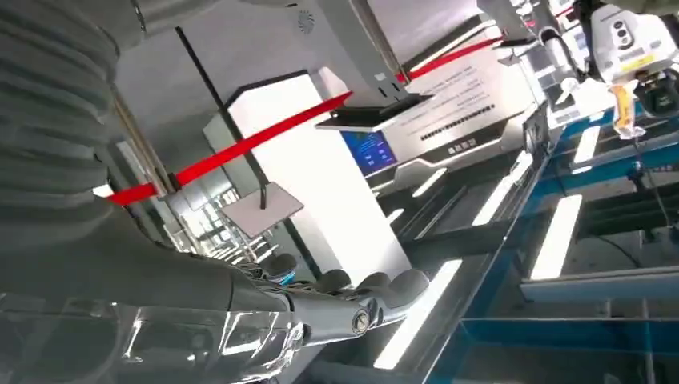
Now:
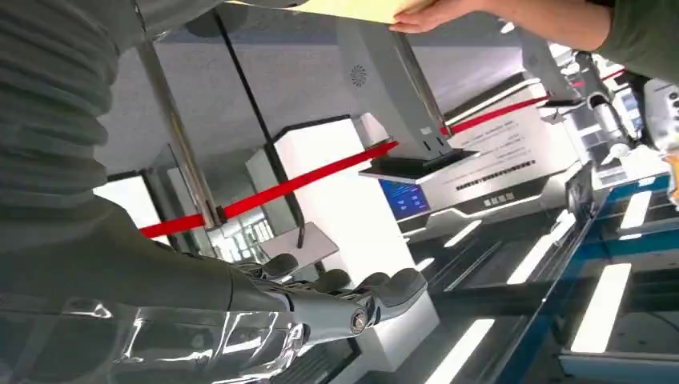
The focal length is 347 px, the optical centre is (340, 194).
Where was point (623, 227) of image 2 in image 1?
[575, 162]
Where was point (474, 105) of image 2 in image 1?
[433, 52]
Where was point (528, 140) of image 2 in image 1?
[487, 84]
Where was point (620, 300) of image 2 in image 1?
[572, 229]
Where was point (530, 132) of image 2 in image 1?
[488, 76]
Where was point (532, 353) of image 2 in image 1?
[496, 285]
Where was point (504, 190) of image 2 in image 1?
[467, 137]
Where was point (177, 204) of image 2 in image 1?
[130, 175]
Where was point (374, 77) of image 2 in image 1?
[322, 22]
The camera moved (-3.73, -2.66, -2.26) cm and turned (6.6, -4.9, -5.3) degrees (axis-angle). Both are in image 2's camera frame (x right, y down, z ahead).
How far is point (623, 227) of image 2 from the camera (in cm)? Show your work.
In image 1: (575, 162)
Lens distortion: small
Corrected for the turn = (575, 162) rotated by (-6.6, 4.9, 5.3) degrees = (621, 226)
Parallax in x = 621 - 623 = -2 px, too small to triangulate
Depth ≈ 392.6 cm
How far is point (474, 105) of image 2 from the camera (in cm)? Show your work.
In image 1: (433, 52)
Lens distortion: small
Corrected for the turn = (433, 52) rotated by (-6.6, 4.9, 5.3) degrees = (472, 104)
Parallax in x = 472 - 474 = -2 px, too small to triangulate
Depth ≈ 589.7 cm
